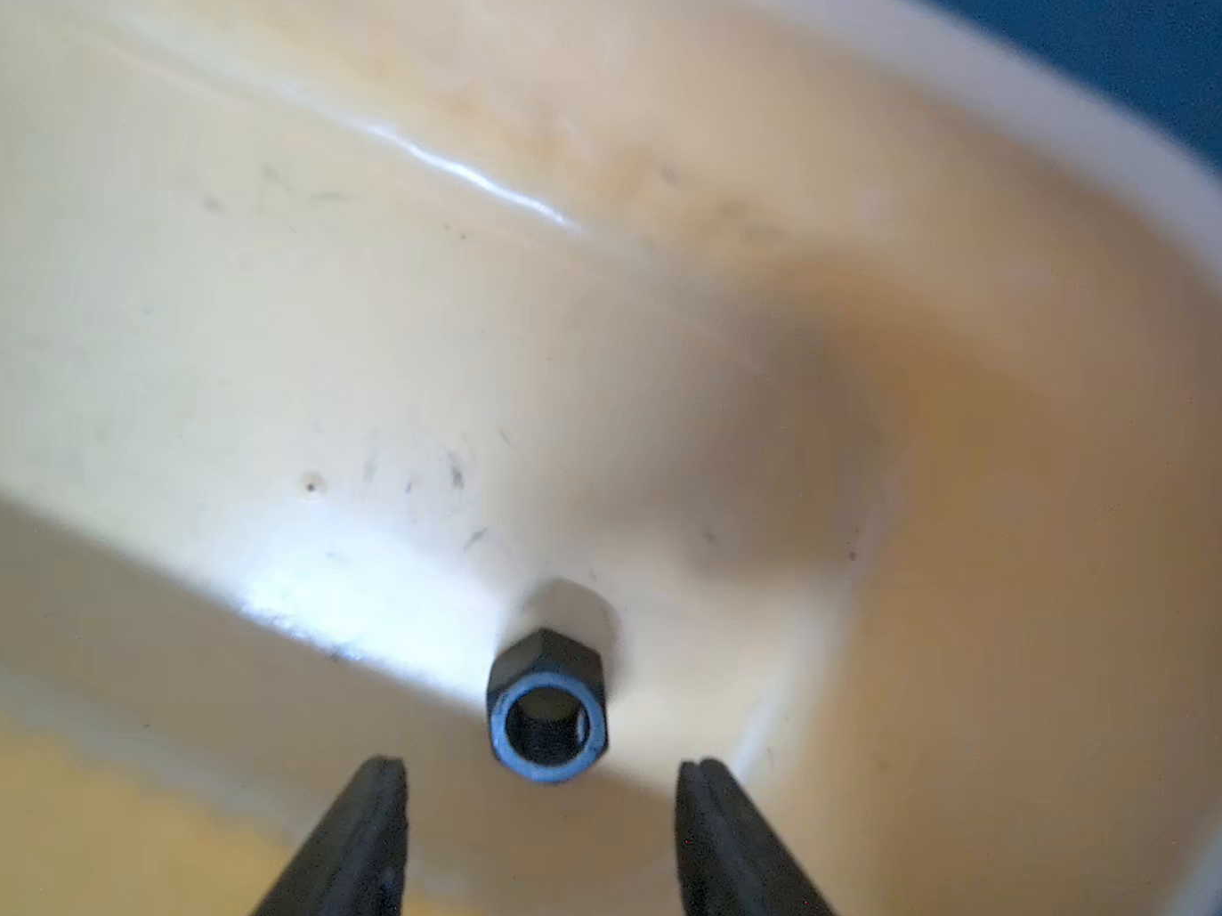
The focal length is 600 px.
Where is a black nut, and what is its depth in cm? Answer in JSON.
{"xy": [549, 710], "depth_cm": 12.9}
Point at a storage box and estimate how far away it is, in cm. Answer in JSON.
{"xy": [212, 305], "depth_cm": 12.2}
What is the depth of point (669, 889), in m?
0.136
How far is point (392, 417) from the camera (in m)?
0.125
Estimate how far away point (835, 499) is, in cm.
12.4
